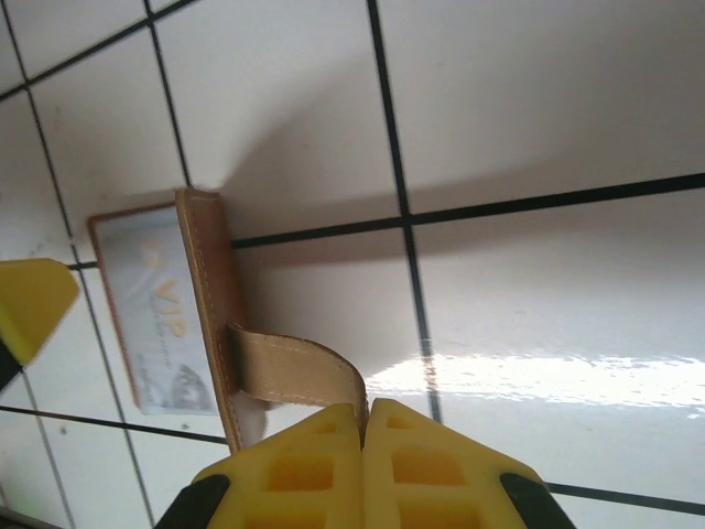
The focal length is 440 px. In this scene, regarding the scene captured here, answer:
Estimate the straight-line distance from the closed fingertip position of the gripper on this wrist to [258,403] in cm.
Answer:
11.3

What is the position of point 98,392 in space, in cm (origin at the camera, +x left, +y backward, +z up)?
(15.8, -26.9, -7.7)

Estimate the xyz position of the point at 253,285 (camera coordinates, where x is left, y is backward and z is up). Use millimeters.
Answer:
(43, -192, -7)

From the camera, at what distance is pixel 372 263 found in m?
0.164

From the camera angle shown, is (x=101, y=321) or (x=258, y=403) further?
(x=101, y=321)

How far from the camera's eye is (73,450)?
0.301 m

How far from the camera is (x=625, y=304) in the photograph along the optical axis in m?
0.129

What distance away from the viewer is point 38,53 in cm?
22.1

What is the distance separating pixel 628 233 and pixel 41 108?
0.277 meters

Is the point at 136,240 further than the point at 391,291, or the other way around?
the point at 136,240

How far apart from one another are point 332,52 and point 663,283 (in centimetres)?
12.9

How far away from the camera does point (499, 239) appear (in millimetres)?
141

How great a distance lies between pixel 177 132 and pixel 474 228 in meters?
0.135

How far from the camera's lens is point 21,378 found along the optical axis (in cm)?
31.0

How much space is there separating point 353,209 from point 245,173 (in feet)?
0.169

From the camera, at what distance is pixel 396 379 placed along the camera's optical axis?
0.171 metres

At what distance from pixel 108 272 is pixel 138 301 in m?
0.022

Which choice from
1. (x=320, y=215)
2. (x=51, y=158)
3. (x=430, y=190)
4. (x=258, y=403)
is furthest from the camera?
(x=51, y=158)

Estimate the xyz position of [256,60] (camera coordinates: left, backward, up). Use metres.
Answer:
(0.037, -0.166, 0.080)

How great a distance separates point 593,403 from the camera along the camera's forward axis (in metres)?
0.140

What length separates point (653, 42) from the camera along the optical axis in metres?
0.113

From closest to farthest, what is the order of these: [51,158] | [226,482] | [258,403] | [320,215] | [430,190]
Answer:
[226,482] → [430,190] → [320,215] → [258,403] → [51,158]

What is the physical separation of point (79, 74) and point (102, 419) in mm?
202

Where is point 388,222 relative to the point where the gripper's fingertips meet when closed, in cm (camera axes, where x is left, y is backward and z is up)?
(-1.1, -6.4, 5.1)

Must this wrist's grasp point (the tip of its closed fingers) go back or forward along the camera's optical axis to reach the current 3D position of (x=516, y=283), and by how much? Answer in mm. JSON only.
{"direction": "forward", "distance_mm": 49}

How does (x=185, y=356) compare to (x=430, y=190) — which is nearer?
(x=430, y=190)

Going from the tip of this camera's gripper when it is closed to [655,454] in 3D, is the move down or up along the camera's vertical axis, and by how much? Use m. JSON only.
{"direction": "down", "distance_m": 0.024}
